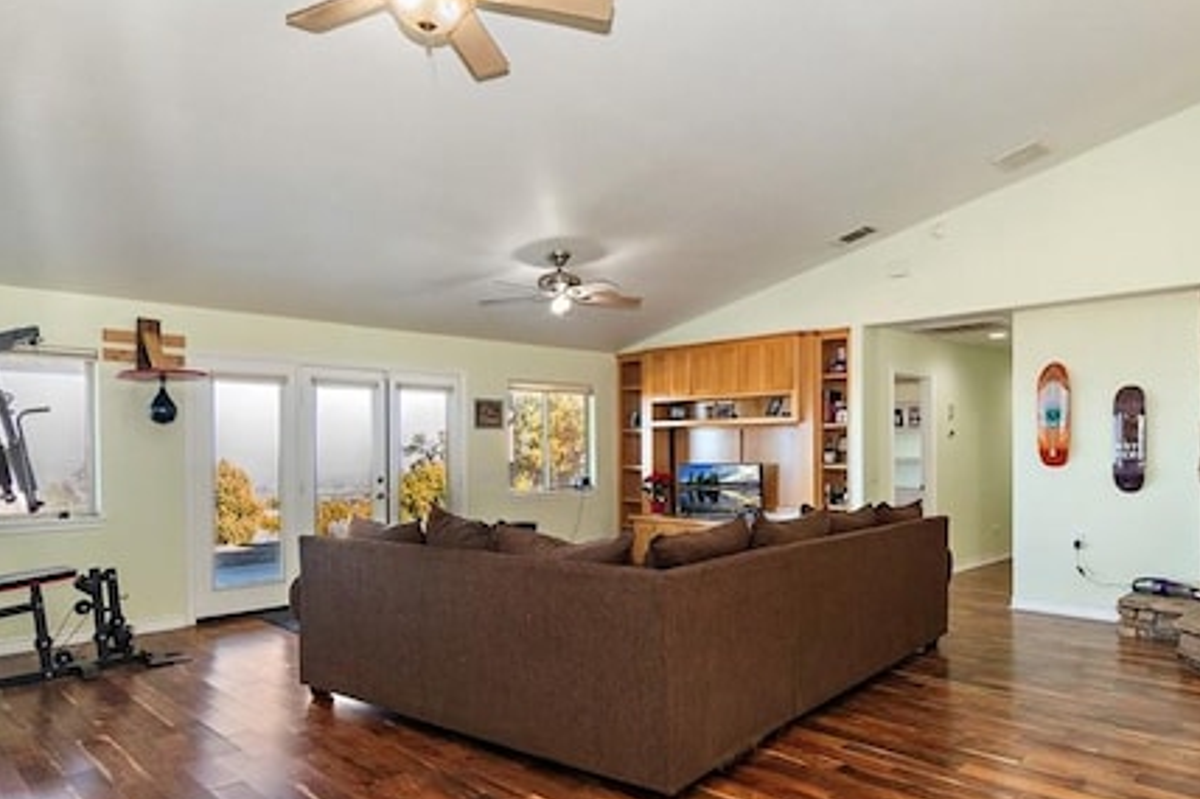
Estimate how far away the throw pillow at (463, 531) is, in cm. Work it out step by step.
Opposite edges: (423, 524), (493, 534)
Physical size ≈ 31.6 cm
Size in the image = √((493 - 423)² + (534 - 524)²) = 71 px
Focal length ≈ 790 px
Depth = focal length · physical size / size in the image = 790 · 31.6 / 71 = 351.6 cm
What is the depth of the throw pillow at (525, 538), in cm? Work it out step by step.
Opposite edges: (494, 536), (566, 544)
Physical size ≈ 30.8 cm
Size in the image = √((566 - 494)² + (544 - 536)²) = 72 px
Depth = focal length · physical size / size in the image = 790 · 30.8 / 72 = 337.9 cm
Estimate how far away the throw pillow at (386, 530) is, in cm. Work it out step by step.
Opposite edges: (347, 527), (424, 534)
Physical size ≈ 37.8 cm
Size in the image = √((424 - 347)² + (534 - 527)²) = 77 px
Depth = focal length · physical size / size in the image = 790 · 37.8 / 77 = 387.8 cm
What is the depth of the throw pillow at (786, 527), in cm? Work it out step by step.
Opposite edges: (751, 533), (830, 523)
Physical size ≈ 37.3 cm
Size in the image = √((830 - 751)² + (533 - 523)²) = 80 px
Depth = focal length · physical size / size in the image = 790 · 37.3 / 80 = 368.3 cm
